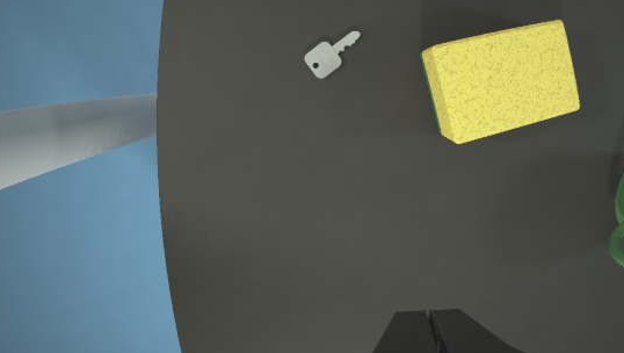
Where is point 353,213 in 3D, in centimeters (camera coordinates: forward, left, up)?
(25.6, -2.9, -2.6)

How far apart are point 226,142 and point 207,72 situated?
0.051 metres

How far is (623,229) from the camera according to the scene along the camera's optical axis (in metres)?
0.212

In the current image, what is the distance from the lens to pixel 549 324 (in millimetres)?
265

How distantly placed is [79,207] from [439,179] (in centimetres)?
154.0

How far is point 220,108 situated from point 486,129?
174 mm

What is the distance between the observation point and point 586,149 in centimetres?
22.5

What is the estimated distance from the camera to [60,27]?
3.807ft

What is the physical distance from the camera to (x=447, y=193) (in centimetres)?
24.5

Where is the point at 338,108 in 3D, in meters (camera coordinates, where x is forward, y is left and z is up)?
(0.239, -0.017, 0.045)

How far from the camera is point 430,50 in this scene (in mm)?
190

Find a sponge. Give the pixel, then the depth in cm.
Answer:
[500, 80], 18.4 cm

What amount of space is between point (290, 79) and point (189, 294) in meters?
0.194

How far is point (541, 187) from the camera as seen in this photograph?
0.237 meters

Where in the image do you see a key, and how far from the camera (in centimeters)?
[328,55], 22.8 centimeters

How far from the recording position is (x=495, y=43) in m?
0.179
